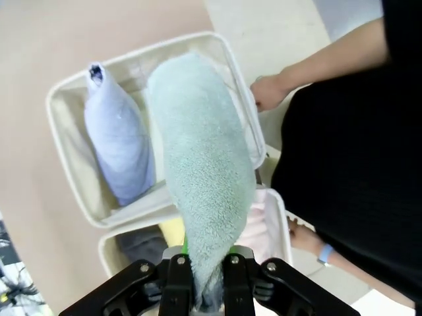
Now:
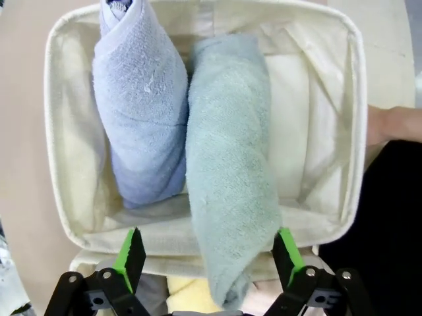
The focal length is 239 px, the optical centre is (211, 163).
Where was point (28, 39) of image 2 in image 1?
[9, 113]
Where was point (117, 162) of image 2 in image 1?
[107, 172]
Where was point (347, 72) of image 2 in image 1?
[229, 65]
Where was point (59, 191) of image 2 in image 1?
[79, 195]
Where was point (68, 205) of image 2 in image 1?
[87, 203]
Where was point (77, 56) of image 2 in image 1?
[65, 111]
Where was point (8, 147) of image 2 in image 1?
[16, 202]
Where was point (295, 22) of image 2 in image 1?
[189, 47]
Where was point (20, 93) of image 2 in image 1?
[15, 156]
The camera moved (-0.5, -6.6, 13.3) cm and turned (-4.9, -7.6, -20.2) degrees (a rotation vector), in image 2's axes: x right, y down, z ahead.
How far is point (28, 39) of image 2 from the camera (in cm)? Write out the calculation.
Match in image 1: (9, 113)
Lens distortion: too large to triangulate
Depth by eye: about 28.2 cm
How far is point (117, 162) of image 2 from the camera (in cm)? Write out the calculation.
Match in image 1: (107, 172)
Lens distortion: too large to triangulate
Depth by eye: about 23.7 cm
